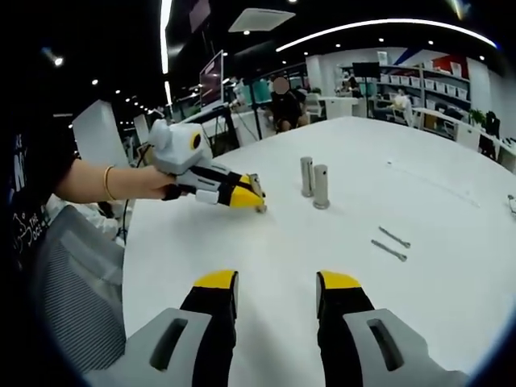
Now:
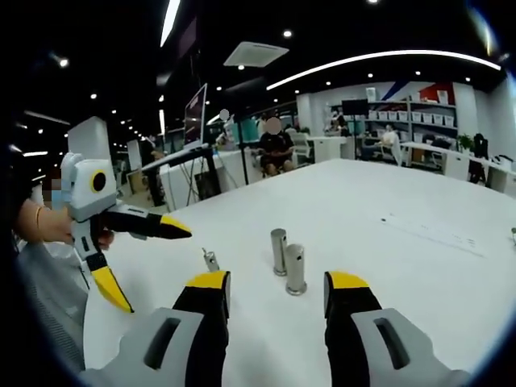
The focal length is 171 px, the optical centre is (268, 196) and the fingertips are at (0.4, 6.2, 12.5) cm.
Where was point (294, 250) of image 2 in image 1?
[320, 167]
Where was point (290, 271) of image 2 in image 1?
[317, 187]
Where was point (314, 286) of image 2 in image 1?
[334, 205]
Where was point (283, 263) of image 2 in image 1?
[310, 186]
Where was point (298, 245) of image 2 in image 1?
[323, 165]
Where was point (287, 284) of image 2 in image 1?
[314, 201]
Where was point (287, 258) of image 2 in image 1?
[314, 178]
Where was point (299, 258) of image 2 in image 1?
[324, 173]
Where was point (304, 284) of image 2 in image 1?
[328, 201]
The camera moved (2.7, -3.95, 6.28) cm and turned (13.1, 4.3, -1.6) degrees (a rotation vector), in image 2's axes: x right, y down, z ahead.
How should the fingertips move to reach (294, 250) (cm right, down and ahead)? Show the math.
Same point in image 1: (320, 167)
Lens distortion: too large to triangulate
Depth ≈ 16.5 cm
Right of the camera ≈ 2.6 cm
Down from the camera ≈ 5.5 cm
From the fingertips = (right, down, depth) - fingertips = (2.6, 5.5, 16.5) - (0.4, 6.2, 12.5) = (2.2, -0.7, 4.0) cm
Between the fingers? no
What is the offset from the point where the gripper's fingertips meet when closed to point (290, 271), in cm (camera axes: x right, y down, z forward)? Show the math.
Same point in image 1: (317, 187)
Lens distortion: too large to triangulate
Depth ≈ 17.0 cm
Right of the camera ≈ 2.3 cm
Down from the camera ≈ 8.0 cm
From the fingertips = (right, down, depth) - fingertips = (2.3, 8.0, 17.0) - (0.4, 6.2, 12.5) = (1.9, 1.8, 4.5) cm
Between the fingers? no
